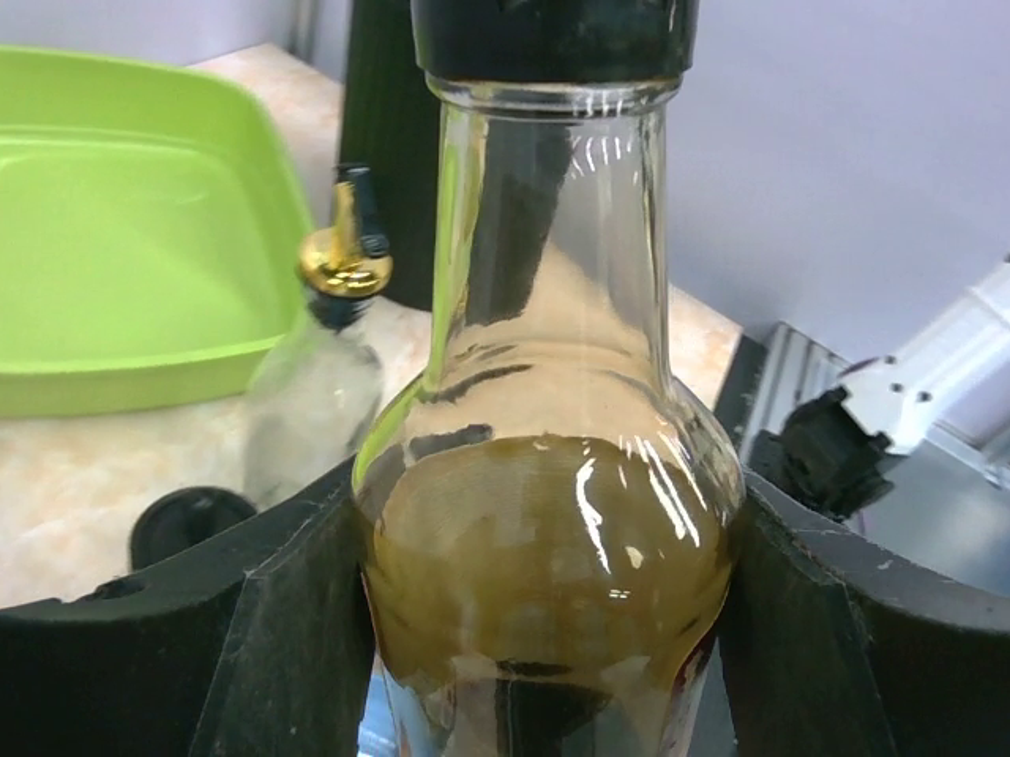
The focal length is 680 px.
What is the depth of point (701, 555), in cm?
9.8
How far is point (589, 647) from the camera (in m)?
0.092
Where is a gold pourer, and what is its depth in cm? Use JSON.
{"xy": [344, 251], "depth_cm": 25.8}
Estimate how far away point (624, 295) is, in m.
0.087
